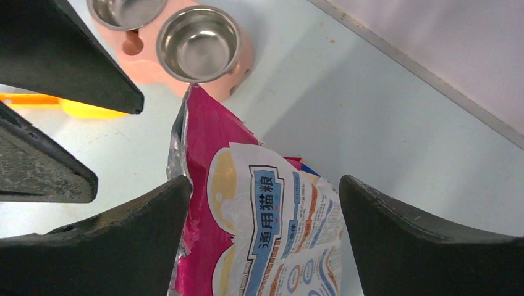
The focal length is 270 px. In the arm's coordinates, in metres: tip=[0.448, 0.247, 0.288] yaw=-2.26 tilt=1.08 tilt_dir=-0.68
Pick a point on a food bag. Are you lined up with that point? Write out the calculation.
Food bag: at (264, 225)
Where the gripper would land if it went straight down: (264, 184)
Offset right in the picture ≈ 0.001 m
Offset up in the picture ≈ -0.028 m
Picture right, in the arm's axes = (cos(yaw), sin(yaw)) = (cos(-2.26), sin(-2.26)) = (-0.636, -0.772)
Picture up, in the arm's axes = (-sin(yaw), cos(yaw)) = (0.772, -0.636)
Move = offset right · picture right + offset up · picture up = 0.001 · (-0.636, -0.772) + (-0.028) · (0.772, -0.636) = (-0.022, 0.017) m
Goal = tip + move = (0.448, 0.247) + (-0.022, 0.017) = (0.426, 0.264) m
Length of the move = √((-0.022)² + 0.017²) = 0.028 m
Lined up (within 0.02 m)? 0.028 ≥ 0.02, so no
